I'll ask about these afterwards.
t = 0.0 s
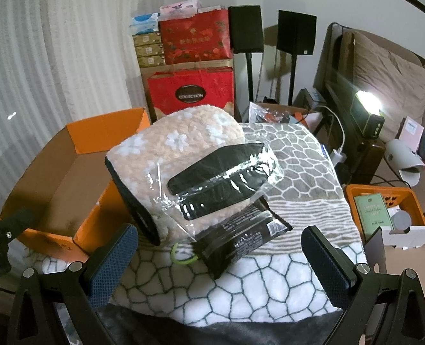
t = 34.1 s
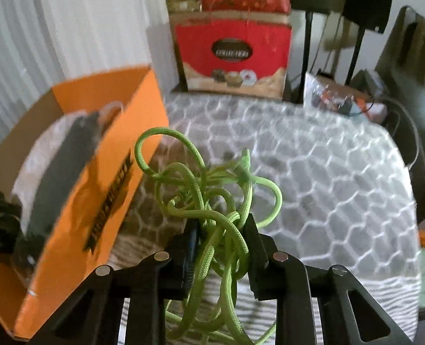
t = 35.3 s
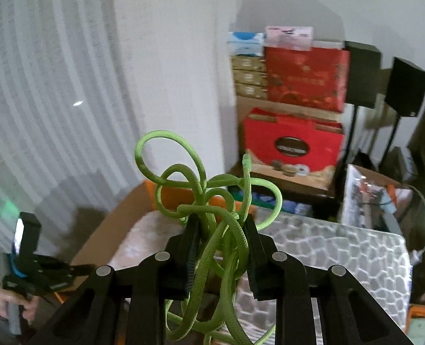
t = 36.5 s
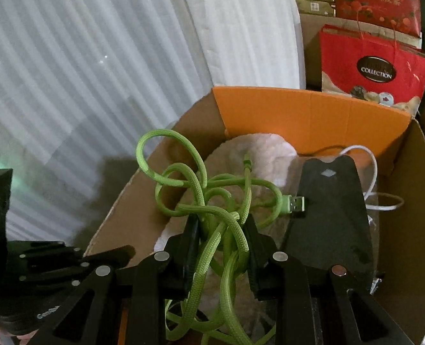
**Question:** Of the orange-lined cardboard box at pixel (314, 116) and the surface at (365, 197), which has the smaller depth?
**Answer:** surface at (365, 197)

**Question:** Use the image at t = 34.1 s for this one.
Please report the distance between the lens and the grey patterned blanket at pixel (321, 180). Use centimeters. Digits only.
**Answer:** 19.9

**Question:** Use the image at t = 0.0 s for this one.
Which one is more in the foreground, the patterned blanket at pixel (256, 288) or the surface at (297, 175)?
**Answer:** patterned blanket at pixel (256, 288)

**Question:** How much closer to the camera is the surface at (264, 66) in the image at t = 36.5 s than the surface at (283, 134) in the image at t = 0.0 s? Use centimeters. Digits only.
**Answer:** 7.2

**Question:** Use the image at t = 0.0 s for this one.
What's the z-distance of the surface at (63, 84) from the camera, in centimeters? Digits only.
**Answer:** 38.4

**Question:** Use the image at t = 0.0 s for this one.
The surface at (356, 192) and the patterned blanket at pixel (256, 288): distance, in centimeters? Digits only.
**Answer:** 34.9

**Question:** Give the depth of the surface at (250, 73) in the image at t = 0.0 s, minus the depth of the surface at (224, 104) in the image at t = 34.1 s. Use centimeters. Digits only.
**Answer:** 59.2

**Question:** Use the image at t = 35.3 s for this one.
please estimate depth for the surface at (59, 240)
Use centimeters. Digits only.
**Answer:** 41.0

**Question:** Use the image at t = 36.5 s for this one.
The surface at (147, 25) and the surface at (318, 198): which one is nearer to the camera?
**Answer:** surface at (318, 198)

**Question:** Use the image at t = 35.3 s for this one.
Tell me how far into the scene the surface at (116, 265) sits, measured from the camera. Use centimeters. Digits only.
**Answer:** 30.6

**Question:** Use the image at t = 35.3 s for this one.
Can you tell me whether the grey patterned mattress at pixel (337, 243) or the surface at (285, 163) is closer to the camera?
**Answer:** grey patterned mattress at pixel (337, 243)

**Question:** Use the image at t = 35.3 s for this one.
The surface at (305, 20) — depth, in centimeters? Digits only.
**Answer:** 62.1

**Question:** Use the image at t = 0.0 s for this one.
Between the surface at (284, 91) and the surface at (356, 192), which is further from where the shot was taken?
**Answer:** surface at (284, 91)

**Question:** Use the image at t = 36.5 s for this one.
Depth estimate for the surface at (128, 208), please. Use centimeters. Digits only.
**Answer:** 17.6

